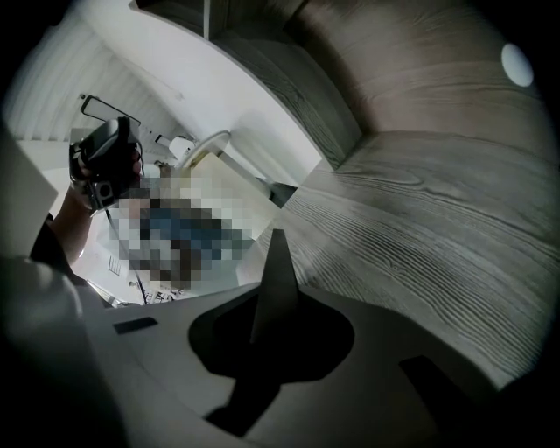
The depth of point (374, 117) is 18.7 cm.
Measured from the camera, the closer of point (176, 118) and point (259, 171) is point (259, 171).
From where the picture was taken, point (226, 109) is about 59.5 cm away.
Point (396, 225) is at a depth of 12.3 cm.
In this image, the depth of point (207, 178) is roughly 58.5 cm.
